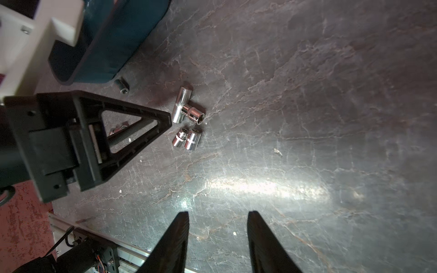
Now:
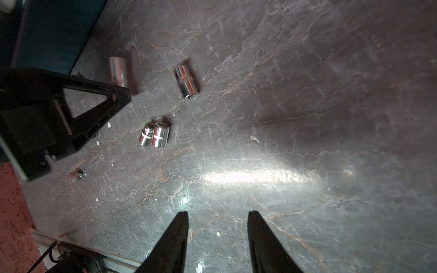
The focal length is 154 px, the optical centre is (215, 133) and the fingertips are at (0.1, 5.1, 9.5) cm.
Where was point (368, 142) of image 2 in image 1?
[379, 165]
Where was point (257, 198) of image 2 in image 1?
[275, 204]
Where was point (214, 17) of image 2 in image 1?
[253, 47]
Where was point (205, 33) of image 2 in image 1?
[243, 59]
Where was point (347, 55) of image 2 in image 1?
[365, 91]
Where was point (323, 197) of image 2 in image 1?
[336, 208]
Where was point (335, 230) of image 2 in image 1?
[345, 239]
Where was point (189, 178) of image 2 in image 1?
[213, 180]
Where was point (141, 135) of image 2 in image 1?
[175, 137]
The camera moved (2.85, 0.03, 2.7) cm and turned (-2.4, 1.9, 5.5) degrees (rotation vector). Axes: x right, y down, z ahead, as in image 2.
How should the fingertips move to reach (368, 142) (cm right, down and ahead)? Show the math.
In image 1: (379, 165)
Lens distortion: small
Without the rotation = (379, 165) rotated by (2.4, -1.9, -5.5) degrees = (370, 142)
Disparity in x = 370 - 368 = 2 px, too small to triangulate
Depth by eye ~ 11.7 cm
Right of the camera = (x - centre x) * depth / focal length = (368 - 215) * 11.7 / 154 = 11.6 cm
Down from the camera = (y - centre y) * depth / focal length = (142 - 133) * 11.7 / 154 = 0.7 cm
Offset = (right, down, depth) - fingertips = (11.6, 0.7, 11.7) - (0.1, 5.1, 9.5) = (11.5, -4.4, 2.2) cm
Would the fingertips close on that exact spot? no
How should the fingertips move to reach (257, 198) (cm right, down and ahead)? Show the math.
In image 1: (275, 204)
Lens distortion: small
Without the rotation = (275, 204) rotated by (2.4, -1.9, -5.5) degrees = (274, 190)
Disparity in x = 274 - 257 = 17 px
Pixels from centre = 274 - 215 = 59 px
Depth = (focal length * move right - pixels from centre * move ahead) / disparity = (154 * 2.85 - 59 * 2.7) / 17 = (438.9 - 159.3) / 17 = 279.6 / 17 = 16.4 cm
Right of the camera ~ 4.6 cm
Down from the camera ~ 6.6 cm
Offset = (right, down, depth) - fingertips = (4.6, 6.6, 16.4) - (0.1, 5.1, 9.5) = (4.5, 1.5, 6.9) cm
Would the fingertips close on that exact spot? no
